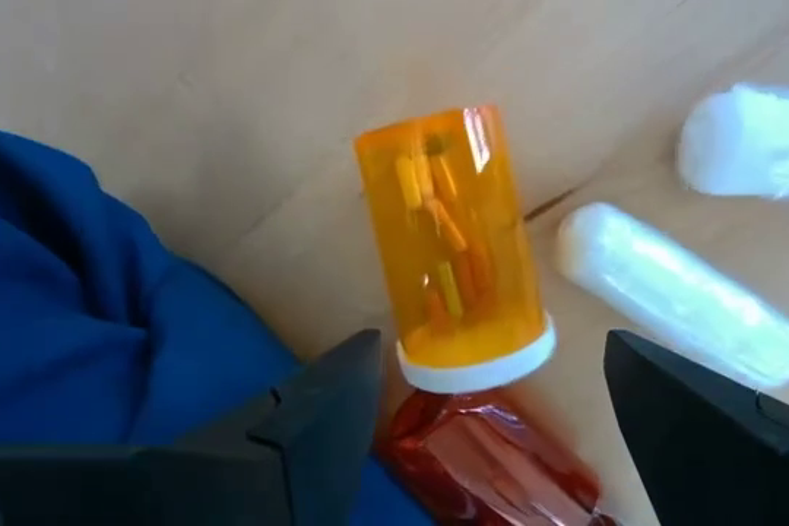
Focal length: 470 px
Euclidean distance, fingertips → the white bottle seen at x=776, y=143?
about 3.7 inches
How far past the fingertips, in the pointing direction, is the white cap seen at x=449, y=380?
about 0.4 inches
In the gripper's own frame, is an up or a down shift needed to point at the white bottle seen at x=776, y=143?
up
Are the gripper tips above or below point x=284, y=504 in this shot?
above
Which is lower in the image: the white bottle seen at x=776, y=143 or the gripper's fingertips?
the gripper's fingertips
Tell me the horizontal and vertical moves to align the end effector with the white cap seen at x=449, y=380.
left 0.3 inches; down 0.6 inches
